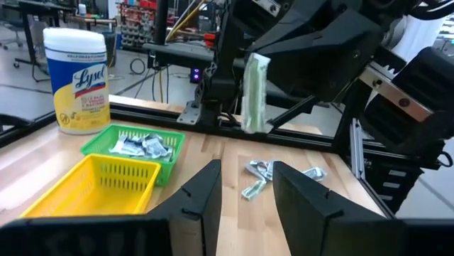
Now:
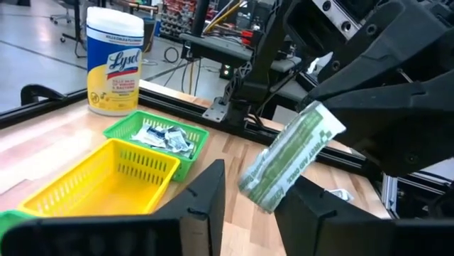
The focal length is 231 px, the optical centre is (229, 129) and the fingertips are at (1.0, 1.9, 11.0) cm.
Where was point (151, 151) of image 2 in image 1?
[131, 160]
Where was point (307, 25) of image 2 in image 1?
[248, 15]
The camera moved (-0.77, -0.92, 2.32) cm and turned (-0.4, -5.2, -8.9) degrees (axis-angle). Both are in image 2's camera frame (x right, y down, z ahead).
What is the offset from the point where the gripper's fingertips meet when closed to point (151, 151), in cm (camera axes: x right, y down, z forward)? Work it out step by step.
In image 1: (131, 160)
Lens distortion: small
With the camera's turn undone = (131, 160) rotated by (0.4, 5.2, 8.9) degrees = (152, 144)
Disparity in y = 144 - 151 = -7 px, too small to triangulate
Estimated depth: about 34.5 cm
Right of the camera = (x - centre x) * depth / focal length = (151 - 229) * 34.5 / 231 = -11.6 cm
Down from the camera = (y - centre y) * depth / focal length = (151 - 129) * 34.5 / 231 = 3.3 cm
Offset = (right, down, depth) - fingertips = (-11.6, 3.3, 34.5) - (1.0, 1.9, 11.0) = (-12.6, 1.4, 23.5) cm
Between the fingers? no
